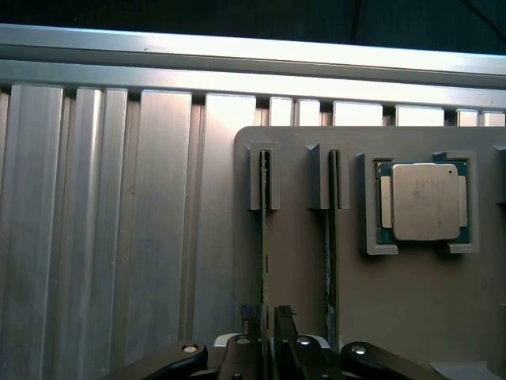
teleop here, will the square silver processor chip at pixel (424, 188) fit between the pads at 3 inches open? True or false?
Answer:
true
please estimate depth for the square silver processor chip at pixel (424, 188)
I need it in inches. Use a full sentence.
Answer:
In this image, the depth of the square silver processor chip at pixel (424, 188) is roughly 7 inches.
